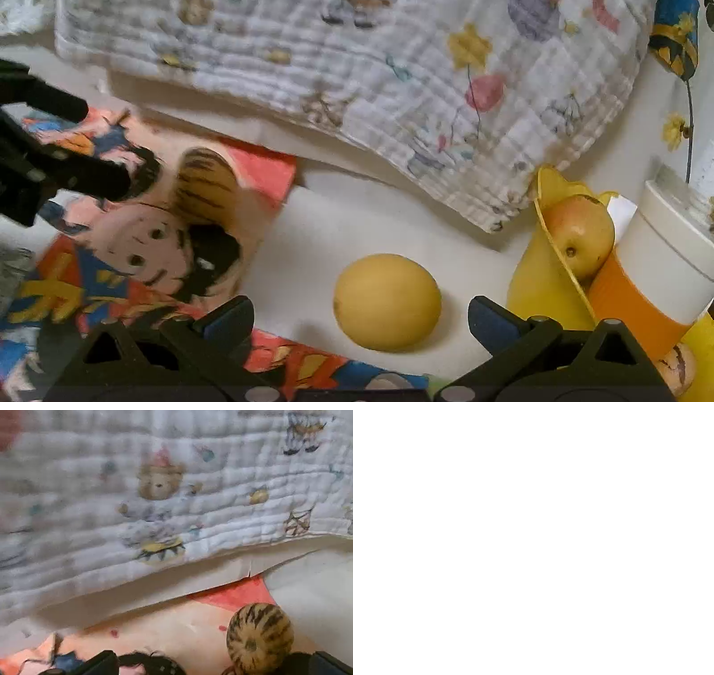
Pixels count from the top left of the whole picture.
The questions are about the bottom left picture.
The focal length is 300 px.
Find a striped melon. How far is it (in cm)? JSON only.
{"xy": [260, 638], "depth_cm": 19.9}
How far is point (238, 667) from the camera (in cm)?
22.9
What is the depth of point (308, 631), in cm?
26.0
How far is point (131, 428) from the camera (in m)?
0.15
